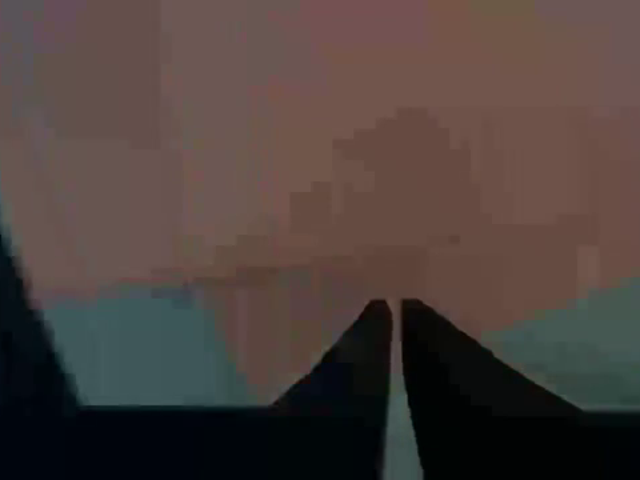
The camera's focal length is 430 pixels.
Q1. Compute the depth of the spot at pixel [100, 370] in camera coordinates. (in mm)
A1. 148 mm.

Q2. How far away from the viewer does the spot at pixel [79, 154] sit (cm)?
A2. 13 cm.

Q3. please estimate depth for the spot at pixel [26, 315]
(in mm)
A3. 145 mm.

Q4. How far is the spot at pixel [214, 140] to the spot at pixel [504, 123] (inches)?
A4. 3 in.

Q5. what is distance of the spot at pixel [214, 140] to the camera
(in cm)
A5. 13 cm.

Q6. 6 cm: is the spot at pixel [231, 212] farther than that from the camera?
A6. Yes.

